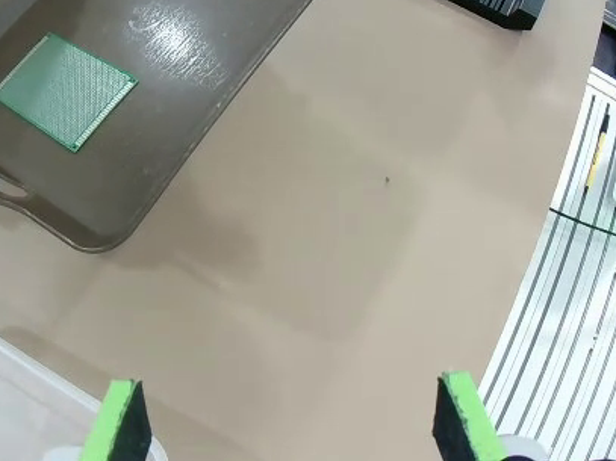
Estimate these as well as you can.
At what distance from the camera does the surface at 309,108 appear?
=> 62.6 centimetres
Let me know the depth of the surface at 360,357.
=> 53.7 centimetres
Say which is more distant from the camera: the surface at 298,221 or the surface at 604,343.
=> the surface at 604,343
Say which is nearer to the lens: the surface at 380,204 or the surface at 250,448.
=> the surface at 250,448
